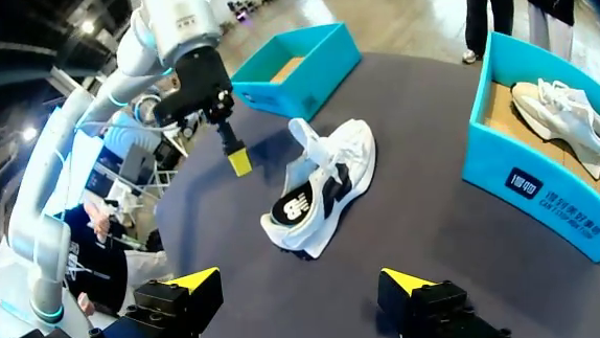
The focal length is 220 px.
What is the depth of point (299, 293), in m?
0.380
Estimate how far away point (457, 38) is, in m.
1.359
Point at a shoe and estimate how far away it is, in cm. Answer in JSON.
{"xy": [333, 171], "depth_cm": 36.5}
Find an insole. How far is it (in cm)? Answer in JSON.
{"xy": [290, 209], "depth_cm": 36.4}
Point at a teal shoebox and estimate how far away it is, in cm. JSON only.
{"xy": [297, 70], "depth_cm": 47.6}
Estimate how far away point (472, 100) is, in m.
0.343
